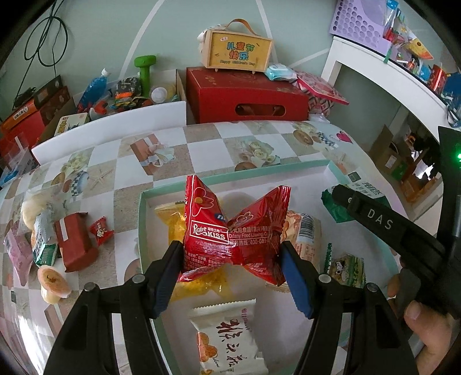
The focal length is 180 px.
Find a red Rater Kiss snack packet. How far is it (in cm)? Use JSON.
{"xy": [234, 231], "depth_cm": 9.4}
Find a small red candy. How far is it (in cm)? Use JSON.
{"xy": [101, 231], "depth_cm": 16.6}
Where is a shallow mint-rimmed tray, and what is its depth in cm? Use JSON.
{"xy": [143, 231], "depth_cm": 16.5}
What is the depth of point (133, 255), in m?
0.173
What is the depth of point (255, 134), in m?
0.320
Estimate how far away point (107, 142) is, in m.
0.273
